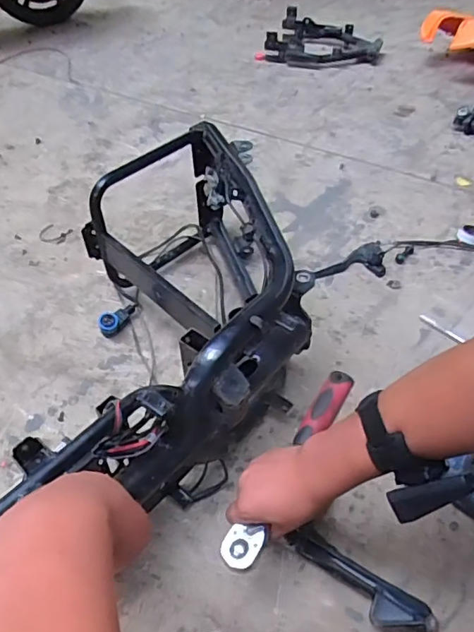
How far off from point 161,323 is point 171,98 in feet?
2.774

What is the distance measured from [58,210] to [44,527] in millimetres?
1018

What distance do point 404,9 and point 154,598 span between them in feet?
7.155

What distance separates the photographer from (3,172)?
4.088 feet

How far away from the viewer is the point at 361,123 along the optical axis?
1.411 metres

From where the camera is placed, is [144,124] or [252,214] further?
[144,124]

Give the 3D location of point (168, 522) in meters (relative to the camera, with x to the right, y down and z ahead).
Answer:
(-0.086, 0.261, 0.674)

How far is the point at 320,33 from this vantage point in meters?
1.790

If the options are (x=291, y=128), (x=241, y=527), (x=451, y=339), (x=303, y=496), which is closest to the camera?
(x=303, y=496)

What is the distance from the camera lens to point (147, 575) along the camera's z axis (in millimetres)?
627

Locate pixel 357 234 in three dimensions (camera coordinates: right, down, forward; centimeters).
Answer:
(23.9, -16.2, 108.1)

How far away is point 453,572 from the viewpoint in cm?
62.4

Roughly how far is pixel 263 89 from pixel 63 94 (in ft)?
1.847

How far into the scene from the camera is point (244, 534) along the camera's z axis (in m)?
0.548

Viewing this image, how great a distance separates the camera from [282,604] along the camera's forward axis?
0.605m

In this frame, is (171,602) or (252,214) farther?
(252,214)

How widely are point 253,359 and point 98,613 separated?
490mm

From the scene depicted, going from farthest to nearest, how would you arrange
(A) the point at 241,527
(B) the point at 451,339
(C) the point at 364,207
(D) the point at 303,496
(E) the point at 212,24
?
(E) the point at 212,24, (C) the point at 364,207, (B) the point at 451,339, (A) the point at 241,527, (D) the point at 303,496

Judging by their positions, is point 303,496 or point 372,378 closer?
point 303,496

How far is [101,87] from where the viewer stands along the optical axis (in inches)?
60.71

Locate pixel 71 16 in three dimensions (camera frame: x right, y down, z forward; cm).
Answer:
(-57.3, -103.5, 189.8)

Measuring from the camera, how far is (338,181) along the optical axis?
1220 mm

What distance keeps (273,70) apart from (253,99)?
7.39 inches
